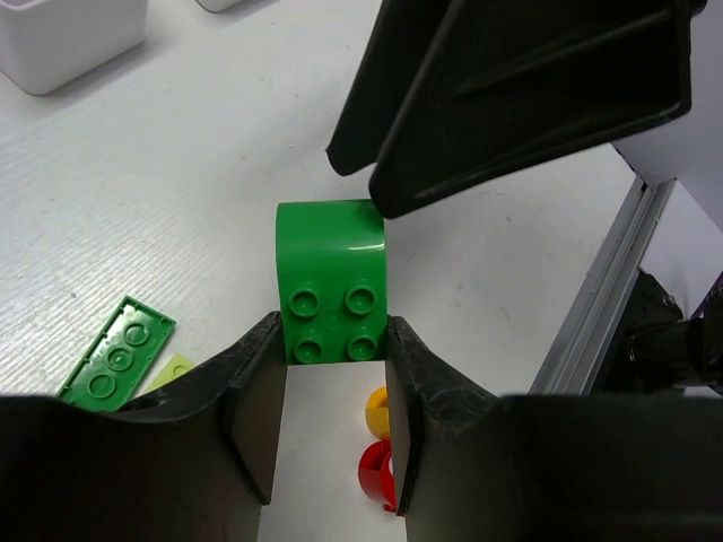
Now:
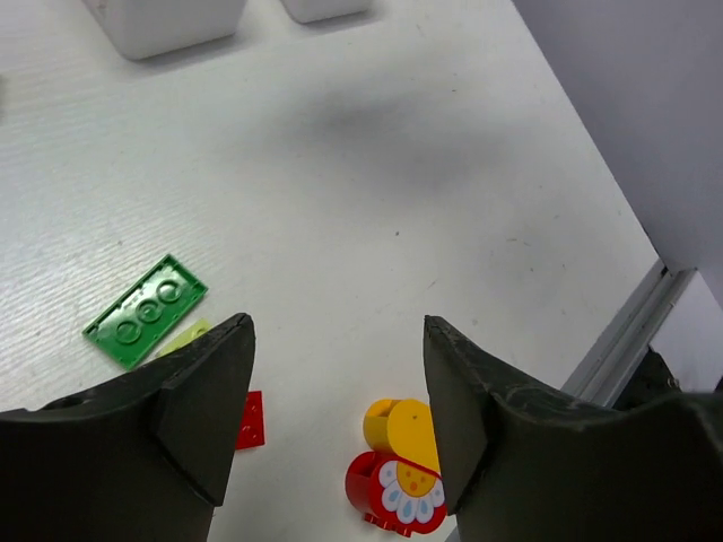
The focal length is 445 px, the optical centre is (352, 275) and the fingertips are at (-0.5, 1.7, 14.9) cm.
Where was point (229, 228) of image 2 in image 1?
[185, 252]
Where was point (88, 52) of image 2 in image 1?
out of view
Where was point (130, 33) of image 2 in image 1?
[27, 68]
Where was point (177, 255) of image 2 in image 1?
[137, 294]
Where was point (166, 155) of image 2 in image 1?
[100, 191]
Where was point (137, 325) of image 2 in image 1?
[110, 377]
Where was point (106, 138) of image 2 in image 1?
[31, 187]
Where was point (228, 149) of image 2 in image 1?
[162, 170]
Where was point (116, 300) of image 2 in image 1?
[83, 355]
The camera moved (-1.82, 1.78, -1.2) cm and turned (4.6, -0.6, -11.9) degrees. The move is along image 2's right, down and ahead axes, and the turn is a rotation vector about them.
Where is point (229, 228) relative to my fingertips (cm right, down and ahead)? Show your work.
In image 1: (185, 252)
Lens distortion: small
Corrected for the turn = (185, 252) rotated by (-4.6, 0.6, 11.9) degrees = (195, 254)
Disparity in x = 195 - 229 = -34 px
Pixels from centre = 195 - 352 = -157 px
Depth = (focal length × move right - pixels from centre × move ahead) / disparity = (445 × (-1.82) - (-157) × (-1.2)) / (-34) = (-809.9 - 188.4) / (-34) = -998.3 / (-34) = 29.4 cm
Right of the camera = (x - centre x) × depth / focal length = (229 - 352) × 29.4 / 445 = -8.1 cm
Down from the camera = (y - centre y) × depth / focal length = (228 - 275) × 29.4 / 445 = -3.1 cm
From the fingertips = (right, down, depth) - fingertips = (-8.1, -3.1, 29.4) - (-0.5, 1.7, 14.9) = (-7.6, -4.8, 14.5) cm
If I closed now, would that point be between the fingertips? no
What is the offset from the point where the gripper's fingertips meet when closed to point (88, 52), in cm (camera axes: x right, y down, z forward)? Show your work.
In image 1: out of view, so can't triangulate
Estimated depth ≈ 28.0 cm
Right of the camera ≈ -16.9 cm
Down from the camera ≈ -14.2 cm
From the fingertips = (right, down, depth) - fingertips = (-16.9, -14.2, 28.0) - (-0.5, 1.7, 14.9) = (-16.4, -15.9, 13.1) cm
If I closed now, would that point be between the fingertips? no
